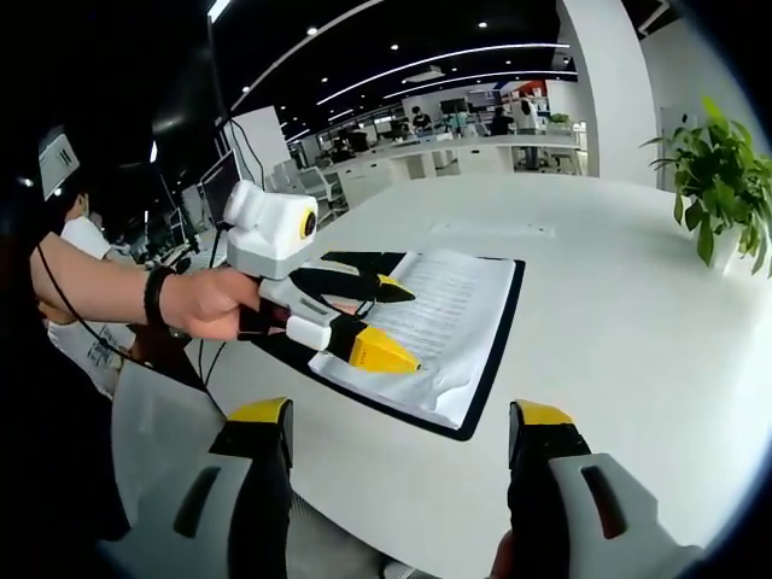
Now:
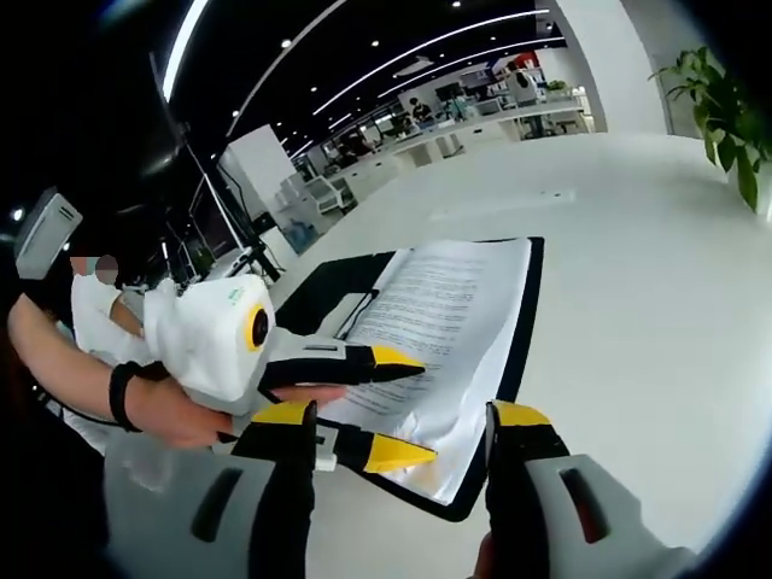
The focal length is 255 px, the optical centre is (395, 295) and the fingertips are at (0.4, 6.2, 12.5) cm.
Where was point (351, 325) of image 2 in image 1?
[368, 306]
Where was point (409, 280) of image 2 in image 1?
[417, 277]
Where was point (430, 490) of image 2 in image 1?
[436, 416]
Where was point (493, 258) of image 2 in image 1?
[486, 272]
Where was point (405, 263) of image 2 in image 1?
[415, 264]
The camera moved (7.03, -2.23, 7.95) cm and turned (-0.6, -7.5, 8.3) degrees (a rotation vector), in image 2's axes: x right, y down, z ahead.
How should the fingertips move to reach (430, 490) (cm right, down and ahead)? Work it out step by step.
In image 1: (436, 416)
Lens distortion: too large to triangulate
Depth by eye: about 13.2 cm
Right of the camera: about 2.3 cm
Down from the camera: about 13.0 cm
From the fingertips = (right, down, depth) - fingertips = (2.3, 13.0, 13.2) - (0.4, 6.2, 12.5) = (1.9, 6.8, 0.7) cm
If I closed now, would that point be between the fingertips? no
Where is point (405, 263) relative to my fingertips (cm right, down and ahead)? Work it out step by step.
In image 1: (415, 264)
Lens distortion: small
With the camera's turn undone = (415, 264) rotated by (0.6, 7.5, -8.3) degrees = (444, 256)
Shift in x = 444 - 405 = 39 px
Pixels from centre = 444 - 395 = 49 px
Depth = (focal length * move right - pixels from centre * move ahead) / shift = (255 * 7.03 - 49 * 7.95) / 39 = (1792.65 - 389.55) / 39 = 1403.1 / 39 = 36.0 cm
Right of the camera = (x - centre x) * depth / focal length = (405 - 395) * 36.0 / 255 = 1.4 cm
Down from the camera = (y - centre y) * depth / focal length = (263 - 295) * 36.0 / 255 = -4.5 cm
From the fingertips = (right, down, depth) - fingertips = (1.4, -4.5, 36.0) - (0.4, 6.2, 12.5) = (1.0, -10.7, 23.5) cm
If I closed now, would that point be between the fingertips? no
